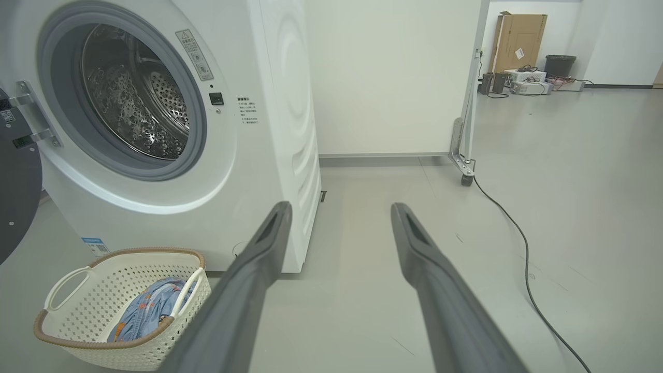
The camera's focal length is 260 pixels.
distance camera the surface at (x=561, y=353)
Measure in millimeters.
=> 462 mm
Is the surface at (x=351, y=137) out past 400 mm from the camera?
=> Yes
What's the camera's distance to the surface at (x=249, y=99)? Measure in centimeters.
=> 41.7 cm
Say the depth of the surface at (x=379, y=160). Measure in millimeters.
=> 1260 mm
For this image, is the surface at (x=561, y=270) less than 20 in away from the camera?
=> No
